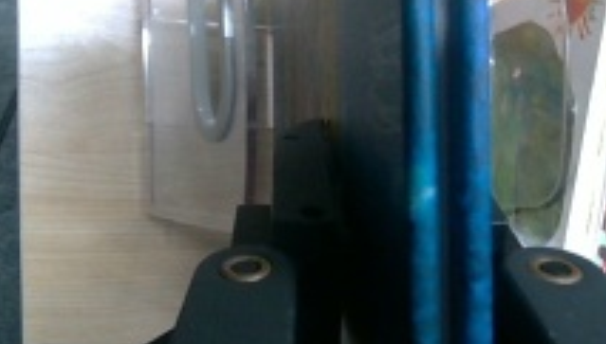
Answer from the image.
depth at point (468, 163) (mm): 63
point (32, 106) depth from viewpoint (mm): 297
distance camera to point (64, 98) (mm): 303
camera range to point (101, 231) (mm): 310
point (95, 98) camera range (mm): 309
camera-to-point (143, 61) distance (mm): 320
point (143, 61)–point (95, 98) distance (mm): 32
